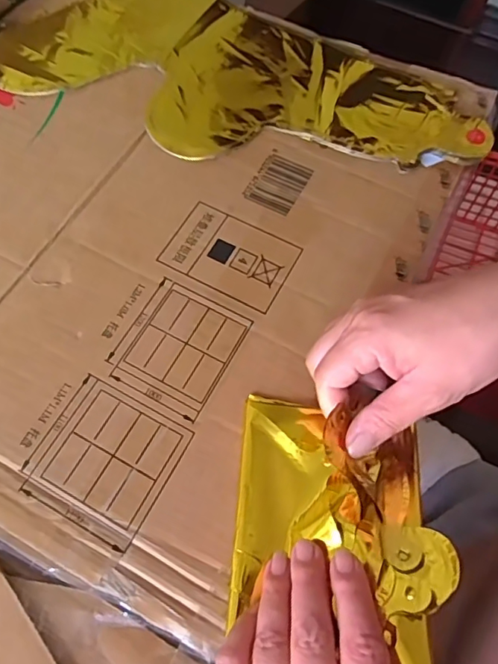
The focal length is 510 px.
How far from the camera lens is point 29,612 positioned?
25.9cm

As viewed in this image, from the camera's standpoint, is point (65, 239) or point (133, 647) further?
point (65, 239)

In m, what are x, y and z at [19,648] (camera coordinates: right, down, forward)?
(-0.121, 0.166, 0.249)

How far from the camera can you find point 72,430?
30.8 centimetres

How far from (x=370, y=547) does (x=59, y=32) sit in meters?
0.520

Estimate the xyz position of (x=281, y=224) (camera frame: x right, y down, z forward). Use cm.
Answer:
(2.3, -8.2, 40.1)

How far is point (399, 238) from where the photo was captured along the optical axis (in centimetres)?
41.0

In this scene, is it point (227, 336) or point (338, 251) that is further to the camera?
point (338, 251)

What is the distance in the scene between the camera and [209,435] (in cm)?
31.8

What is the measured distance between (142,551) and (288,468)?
0.317 feet

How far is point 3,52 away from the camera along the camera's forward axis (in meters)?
0.472

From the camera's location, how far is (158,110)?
1.443 ft

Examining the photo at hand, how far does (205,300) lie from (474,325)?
0.176 metres

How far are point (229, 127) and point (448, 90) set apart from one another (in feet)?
0.679

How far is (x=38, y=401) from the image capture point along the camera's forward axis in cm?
31.3

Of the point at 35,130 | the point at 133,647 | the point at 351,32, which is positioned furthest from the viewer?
the point at 351,32

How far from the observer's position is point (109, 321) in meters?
0.345

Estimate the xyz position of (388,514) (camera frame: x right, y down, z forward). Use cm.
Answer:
(7.2, 9.6, 27.2)

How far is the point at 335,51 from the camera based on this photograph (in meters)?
0.499

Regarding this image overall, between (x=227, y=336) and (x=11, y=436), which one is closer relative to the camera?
(x=11, y=436)

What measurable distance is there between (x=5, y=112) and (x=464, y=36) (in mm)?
1967

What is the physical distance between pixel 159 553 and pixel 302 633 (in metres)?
0.095

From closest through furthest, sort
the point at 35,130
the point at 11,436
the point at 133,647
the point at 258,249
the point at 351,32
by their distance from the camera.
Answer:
1. the point at 133,647
2. the point at 11,436
3. the point at 258,249
4. the point at 35,130
5. the point at 351,32
